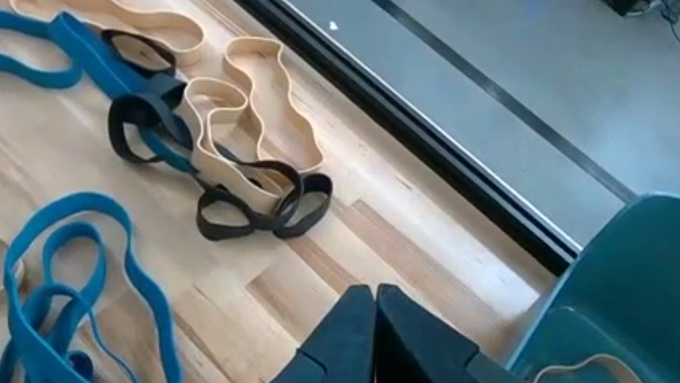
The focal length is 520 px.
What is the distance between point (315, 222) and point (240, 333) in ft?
0.31

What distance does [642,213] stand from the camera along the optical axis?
307mm

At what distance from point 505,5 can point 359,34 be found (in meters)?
0.78

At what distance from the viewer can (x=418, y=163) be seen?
0.43 metres

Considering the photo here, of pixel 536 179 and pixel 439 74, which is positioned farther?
pixel 439 74

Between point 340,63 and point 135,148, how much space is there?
180mm

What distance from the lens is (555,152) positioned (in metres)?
1.87

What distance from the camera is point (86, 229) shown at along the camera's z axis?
0.31 m

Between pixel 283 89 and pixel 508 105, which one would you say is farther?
pixel 508 105

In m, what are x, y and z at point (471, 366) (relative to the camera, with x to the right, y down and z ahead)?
(0.018, 0.023, 0.069)

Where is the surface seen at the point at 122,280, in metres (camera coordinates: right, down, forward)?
(-0.132, 0.054, 0.309)

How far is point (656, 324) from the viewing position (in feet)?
1.15

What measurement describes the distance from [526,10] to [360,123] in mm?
2196

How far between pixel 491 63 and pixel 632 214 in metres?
1.87

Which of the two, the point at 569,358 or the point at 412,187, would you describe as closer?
the point at 569,358

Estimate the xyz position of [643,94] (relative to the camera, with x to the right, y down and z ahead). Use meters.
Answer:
(1.275, -0.407, 2.235)

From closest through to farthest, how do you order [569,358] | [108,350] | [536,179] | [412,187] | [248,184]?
[108,350] → [248,184] → [569,358] → [412,187] → [536,179]

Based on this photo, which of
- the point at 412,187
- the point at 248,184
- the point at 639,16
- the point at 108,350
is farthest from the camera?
the point at 639,16

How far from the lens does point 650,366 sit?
365mm

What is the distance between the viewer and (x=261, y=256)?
1.130 feet

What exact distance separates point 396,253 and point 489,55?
1.89 metres

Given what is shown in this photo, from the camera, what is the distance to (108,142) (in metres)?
0.36

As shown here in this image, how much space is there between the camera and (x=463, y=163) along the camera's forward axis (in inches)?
16.88
